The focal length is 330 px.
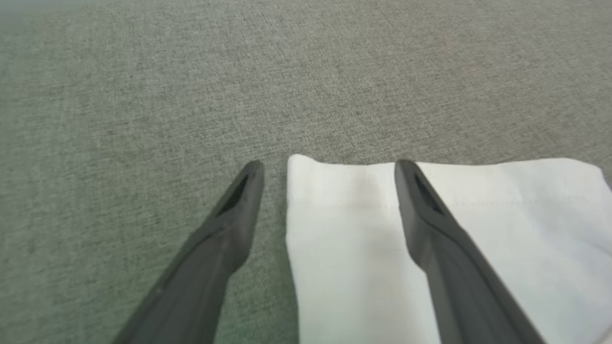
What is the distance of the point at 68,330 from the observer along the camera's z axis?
0.09m

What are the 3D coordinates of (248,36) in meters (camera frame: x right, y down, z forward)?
(-0.027, -0.064, 0.149)

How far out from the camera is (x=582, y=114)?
0.16 meters

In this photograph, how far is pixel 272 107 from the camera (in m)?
0.13

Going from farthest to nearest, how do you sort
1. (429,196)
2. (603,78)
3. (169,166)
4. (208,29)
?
1. (603,78)
2. (208,29)
3. (169,166)
4. (429,196)

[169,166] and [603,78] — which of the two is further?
[603,78]

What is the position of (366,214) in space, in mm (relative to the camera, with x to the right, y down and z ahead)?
(20, 14, 115)

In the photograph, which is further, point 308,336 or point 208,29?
point 208,29

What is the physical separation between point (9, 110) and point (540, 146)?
0.21 meters

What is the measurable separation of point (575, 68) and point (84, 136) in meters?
0.25

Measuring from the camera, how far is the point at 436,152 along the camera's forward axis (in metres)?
0.13

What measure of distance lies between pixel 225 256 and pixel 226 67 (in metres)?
0.09

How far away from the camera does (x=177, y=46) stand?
0.14m

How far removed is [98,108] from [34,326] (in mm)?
71

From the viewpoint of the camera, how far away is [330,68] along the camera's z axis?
0.479 ft

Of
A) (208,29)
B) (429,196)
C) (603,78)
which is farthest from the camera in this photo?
(603,78)

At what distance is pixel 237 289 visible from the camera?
0.331 ft

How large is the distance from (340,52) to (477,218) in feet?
0.31

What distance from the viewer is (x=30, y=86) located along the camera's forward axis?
12.2 cm

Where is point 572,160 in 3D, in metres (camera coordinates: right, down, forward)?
(0.112, -0.004, 0.132)

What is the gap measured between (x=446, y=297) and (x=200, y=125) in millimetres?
97

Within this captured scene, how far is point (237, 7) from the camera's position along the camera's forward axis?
0.521 feet

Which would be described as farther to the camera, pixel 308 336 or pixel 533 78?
pixel 533 78
